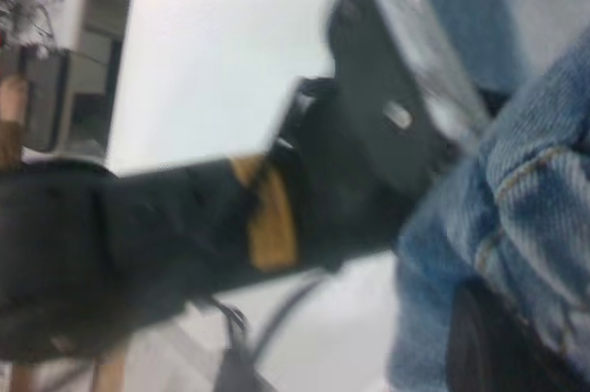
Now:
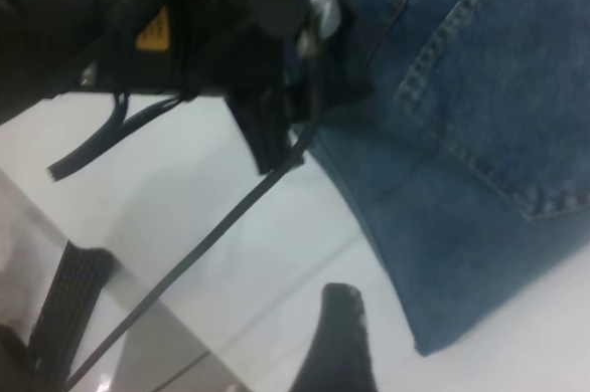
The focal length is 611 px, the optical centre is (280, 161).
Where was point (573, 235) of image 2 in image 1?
out of view
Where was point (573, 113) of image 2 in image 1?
out of view
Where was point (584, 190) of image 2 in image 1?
out of view
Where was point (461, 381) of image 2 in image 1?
out of view
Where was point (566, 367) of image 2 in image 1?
out of view
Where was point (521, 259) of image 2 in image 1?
out of view
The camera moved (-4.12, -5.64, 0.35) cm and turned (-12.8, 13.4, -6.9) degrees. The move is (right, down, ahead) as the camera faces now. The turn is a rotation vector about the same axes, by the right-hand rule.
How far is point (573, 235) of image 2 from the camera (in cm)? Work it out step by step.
Same point in image 1: out of view, so can't triangulate
Estimated depth ≈ 32.1 cm
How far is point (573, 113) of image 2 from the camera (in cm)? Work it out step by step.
Same point in image 1: out of view, so can't triangulate
Estimated depth ≈ 32.0 cm
